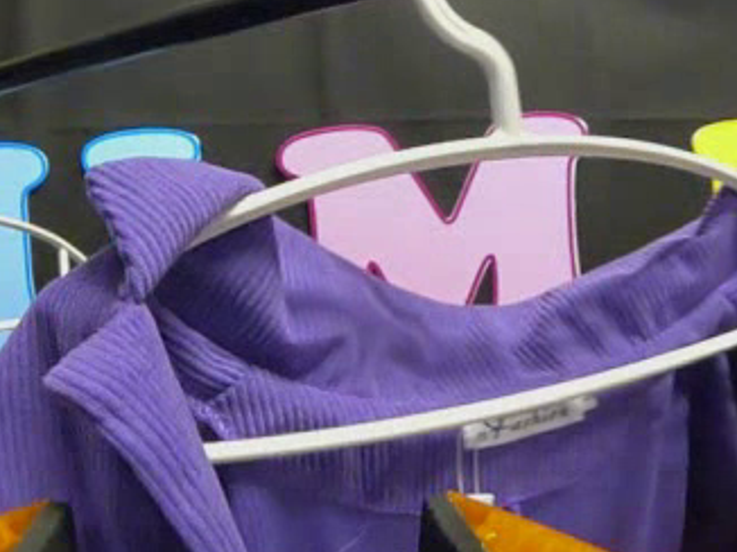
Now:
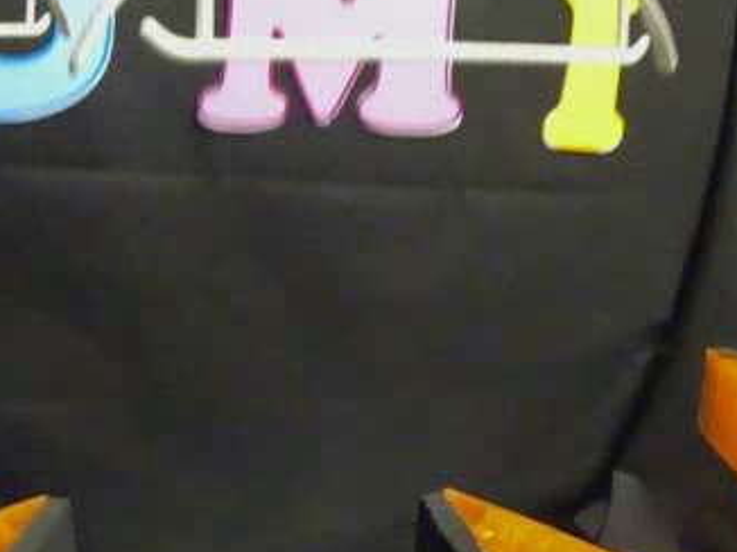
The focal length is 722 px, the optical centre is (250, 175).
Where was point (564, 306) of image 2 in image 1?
out of view
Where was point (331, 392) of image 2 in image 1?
out of view
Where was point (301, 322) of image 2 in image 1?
out of view
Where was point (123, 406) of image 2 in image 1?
out of view
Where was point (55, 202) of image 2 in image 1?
hidden
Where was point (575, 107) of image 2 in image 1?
hidden
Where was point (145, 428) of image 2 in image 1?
out of view
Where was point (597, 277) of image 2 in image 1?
out of view
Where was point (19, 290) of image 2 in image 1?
out of view
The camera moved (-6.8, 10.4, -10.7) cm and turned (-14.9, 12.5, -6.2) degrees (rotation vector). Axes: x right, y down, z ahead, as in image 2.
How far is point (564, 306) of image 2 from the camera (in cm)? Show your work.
Match in image 1: out of view, so can't triangulate
Estimated depth ≈ 103.9 cm
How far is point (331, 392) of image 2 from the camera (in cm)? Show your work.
Match in image 1: out of view, so can't triangulate
Estimated depth ≈ 97.8 cm
